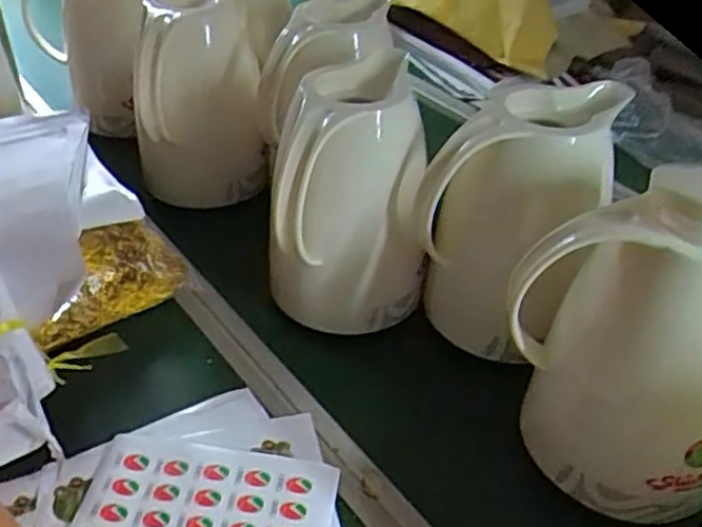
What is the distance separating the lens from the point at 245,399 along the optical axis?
61.6 cm

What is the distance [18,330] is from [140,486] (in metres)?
0.169

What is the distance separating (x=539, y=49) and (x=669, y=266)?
32.10 inches

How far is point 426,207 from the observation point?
0.607 metres

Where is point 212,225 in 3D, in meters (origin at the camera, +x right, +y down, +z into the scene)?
(-0.169, -0.047, 0.839)

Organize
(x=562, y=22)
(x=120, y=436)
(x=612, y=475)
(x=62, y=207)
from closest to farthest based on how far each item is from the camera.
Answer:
(x=612, y=475) < (x=120, y=436) < (x=62, y=207) < (x=562, y=22)

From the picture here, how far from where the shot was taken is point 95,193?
71.3 centimetres

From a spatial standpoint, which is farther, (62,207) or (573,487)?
(62,207)

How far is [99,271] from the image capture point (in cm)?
64.5

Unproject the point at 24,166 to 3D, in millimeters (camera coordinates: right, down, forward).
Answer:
(-338, -101, 716)

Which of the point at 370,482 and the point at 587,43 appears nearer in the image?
the point at 370,482

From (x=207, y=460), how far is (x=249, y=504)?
5.9 centimetres

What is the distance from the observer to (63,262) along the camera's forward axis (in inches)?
24.14

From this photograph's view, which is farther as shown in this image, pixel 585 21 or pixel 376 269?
pixel 585 21

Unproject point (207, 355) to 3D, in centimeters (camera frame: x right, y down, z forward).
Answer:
(-13.8, 8.8, 66.3)

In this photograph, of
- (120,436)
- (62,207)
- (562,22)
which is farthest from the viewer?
(562,22)

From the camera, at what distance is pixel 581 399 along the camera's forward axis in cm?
52.8

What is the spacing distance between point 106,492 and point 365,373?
315 millimetres

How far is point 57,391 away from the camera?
58.2 centimetres

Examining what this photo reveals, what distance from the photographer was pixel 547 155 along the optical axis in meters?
0.557

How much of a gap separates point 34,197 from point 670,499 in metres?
0.602

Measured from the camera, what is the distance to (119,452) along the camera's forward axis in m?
0.556

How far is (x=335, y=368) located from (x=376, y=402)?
0.059 metres
